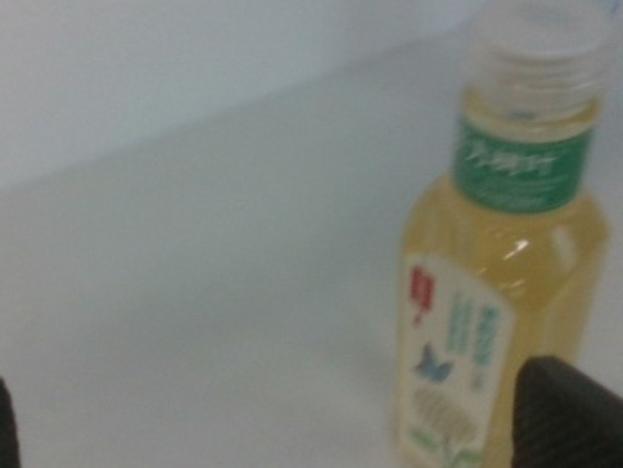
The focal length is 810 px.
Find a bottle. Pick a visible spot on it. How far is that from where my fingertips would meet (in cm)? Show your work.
Where the fingertips would meet: at (273, 430), depth ~ 11.9 cm
Bottle: at (505, 238), depth ~ 26.6 cm
Ahead = object depth - fingertip depth = 26.6 - 11.9 = 14.7 cm
Right of the fingertips ~ 8.0 cm
Down from the fingertips ~ -2.4 cm
Distance = sqrt(ahead**2 + right**2 + down**2) = sqrt(14.7**2 + 8.0**2 + (-2.4)**2) = 16.9 cm
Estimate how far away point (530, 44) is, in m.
0.233
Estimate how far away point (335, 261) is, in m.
0.477
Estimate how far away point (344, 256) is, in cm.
48.0
